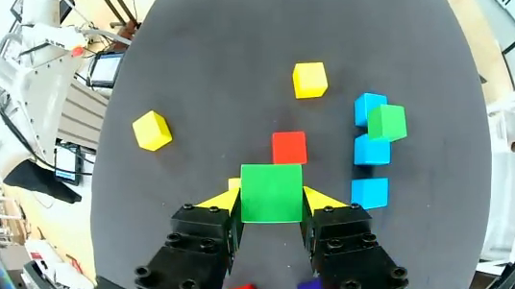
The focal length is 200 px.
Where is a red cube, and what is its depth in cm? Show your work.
Pixel: (288, 144)
Edges: (272, 147), (306, 147)
Size in the image = 306 - 272 = 34 px
Actual size ~ 3.1 cm
Distance from the camera = focal length * actual size / size in the image = 200 * 3.1 / 34 = 18.2 cm
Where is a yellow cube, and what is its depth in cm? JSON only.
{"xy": [152, 132], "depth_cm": 17.9}
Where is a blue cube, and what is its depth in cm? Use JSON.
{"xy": [370, 192], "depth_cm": 17.3}
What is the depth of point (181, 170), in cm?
19.9
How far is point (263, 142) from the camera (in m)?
0.213
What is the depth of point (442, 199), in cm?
19.5
